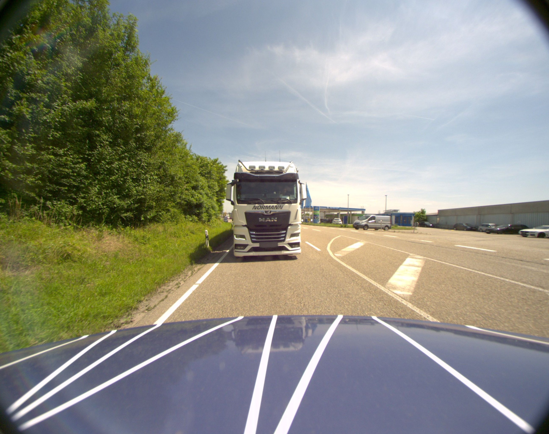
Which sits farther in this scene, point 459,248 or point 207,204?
point 207,204

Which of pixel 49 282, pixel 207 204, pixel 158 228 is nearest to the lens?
pixel 49 282

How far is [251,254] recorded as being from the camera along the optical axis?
6.58 m

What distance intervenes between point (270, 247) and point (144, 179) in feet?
23.8

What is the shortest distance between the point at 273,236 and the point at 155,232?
6974 millimetres

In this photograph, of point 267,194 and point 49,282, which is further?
point 267,194

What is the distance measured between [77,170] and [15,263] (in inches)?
145

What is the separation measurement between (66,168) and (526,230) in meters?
39.7

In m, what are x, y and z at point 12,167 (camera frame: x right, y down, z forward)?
(-7.16, -1.41, 5.25)

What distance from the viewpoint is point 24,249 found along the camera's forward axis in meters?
4.38

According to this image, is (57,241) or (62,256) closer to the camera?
(62,256)

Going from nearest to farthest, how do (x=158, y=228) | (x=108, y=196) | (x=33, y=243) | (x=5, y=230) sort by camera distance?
(x=33, y=243) < (x=5, y=230) < (x=108, y=196) < (x=158, y=228)

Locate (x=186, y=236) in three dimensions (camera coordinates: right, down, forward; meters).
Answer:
(-6.48, 1.25, 13.96)

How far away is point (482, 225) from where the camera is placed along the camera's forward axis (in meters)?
32.5

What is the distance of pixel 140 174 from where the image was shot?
28.7ft

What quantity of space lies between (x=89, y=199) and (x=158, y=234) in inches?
151

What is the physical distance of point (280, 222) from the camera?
21.7 ft

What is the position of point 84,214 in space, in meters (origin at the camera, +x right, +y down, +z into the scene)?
(-7.13, -0.15, 7.19)

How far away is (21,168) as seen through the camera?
520 centimetres

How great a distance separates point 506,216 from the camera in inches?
1226

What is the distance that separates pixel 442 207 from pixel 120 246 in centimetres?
6077

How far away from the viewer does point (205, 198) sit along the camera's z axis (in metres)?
21.0

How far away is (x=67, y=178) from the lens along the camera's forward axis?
21.0 ft
